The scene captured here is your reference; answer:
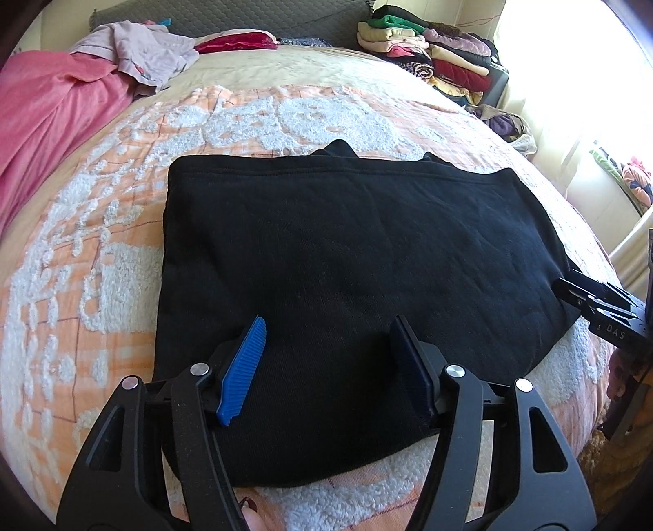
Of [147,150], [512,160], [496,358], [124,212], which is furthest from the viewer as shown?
[512,160]

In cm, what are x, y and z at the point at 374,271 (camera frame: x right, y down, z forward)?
(2.8, 0.6, 14.7)

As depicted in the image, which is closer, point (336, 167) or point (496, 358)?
point (496, 358)

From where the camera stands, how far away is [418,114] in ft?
1.532

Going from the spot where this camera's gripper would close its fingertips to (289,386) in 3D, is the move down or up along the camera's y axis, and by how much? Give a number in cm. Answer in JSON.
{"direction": "down", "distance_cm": 2.2}

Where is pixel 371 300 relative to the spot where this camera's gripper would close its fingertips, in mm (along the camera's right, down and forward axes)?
(25, -13, 4)

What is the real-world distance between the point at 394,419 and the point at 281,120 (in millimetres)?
364

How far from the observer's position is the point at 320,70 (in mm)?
623

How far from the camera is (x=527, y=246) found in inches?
7.67

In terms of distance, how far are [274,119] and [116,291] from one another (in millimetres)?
299

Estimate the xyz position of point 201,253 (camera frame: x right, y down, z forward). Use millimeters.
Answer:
(-73, -4, 134)

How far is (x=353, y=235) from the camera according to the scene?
0.531 feet

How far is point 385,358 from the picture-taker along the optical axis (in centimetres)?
11.6

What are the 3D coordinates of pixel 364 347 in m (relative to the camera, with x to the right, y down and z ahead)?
(0.019, 0.042, 0.117)

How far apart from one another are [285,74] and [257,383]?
71.7 cm

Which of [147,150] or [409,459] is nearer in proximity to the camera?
[409,459]

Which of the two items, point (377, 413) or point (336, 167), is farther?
point (336, 167)

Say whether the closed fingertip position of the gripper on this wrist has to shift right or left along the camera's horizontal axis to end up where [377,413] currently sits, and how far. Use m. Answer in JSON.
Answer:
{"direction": "right", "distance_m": 0.025}

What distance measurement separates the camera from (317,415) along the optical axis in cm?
9.8

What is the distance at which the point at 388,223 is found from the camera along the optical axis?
17.7 centimetres

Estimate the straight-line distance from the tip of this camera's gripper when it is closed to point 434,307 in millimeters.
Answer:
65

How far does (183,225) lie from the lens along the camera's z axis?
0.467ft

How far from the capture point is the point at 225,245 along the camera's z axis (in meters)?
0.139

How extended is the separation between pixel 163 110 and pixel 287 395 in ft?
1.562

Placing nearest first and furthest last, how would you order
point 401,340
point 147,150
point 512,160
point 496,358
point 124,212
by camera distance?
point 401,340, point 496,358, point 124,212, point 147,150, point 512,160

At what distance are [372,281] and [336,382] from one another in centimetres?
6.1

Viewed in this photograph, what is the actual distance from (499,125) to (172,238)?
5.651ft
